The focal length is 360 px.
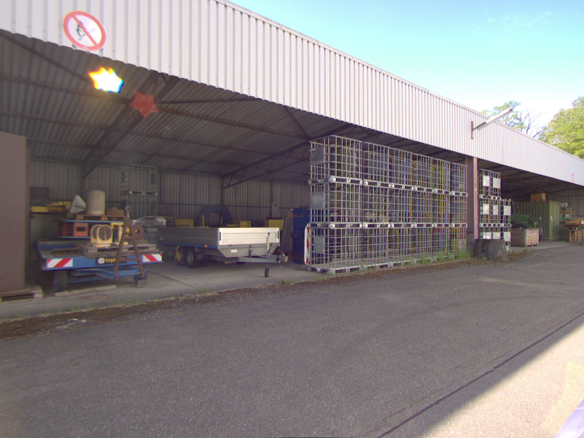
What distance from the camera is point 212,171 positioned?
22352 millimetres

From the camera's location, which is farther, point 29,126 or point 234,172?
point 234,172

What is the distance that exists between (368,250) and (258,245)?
3026 mm

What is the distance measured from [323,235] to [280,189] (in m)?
16.8

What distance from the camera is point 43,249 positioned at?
785cm

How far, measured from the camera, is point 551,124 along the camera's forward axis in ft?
173

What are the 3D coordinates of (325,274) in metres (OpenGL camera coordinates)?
(0.82, -1.31, -8.91)

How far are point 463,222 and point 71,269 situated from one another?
1227cm

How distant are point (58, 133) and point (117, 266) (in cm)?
1089

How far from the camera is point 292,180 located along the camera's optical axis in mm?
26301

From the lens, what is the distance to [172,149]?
57.2 feet

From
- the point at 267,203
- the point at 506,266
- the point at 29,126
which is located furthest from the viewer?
the point at 267,203

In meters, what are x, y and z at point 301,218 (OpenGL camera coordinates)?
(0.31, 0.01, -11.34)

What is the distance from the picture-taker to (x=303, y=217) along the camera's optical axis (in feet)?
36.8

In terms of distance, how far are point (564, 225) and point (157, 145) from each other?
28778mm

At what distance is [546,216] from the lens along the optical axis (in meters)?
25.4

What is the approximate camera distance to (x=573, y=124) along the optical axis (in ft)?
131

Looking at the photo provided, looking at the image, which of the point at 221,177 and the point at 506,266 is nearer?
the point at 506,266

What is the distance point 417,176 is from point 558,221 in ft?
66.4

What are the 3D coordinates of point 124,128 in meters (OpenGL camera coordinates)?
(-5.47, 2.85, -12.07)

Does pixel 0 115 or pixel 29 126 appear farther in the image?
pixel 29 126

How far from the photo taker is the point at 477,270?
402 inches

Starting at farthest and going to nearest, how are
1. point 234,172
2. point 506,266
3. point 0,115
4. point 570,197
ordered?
point 570,197
point 234,172
point 0,115
point 506,266
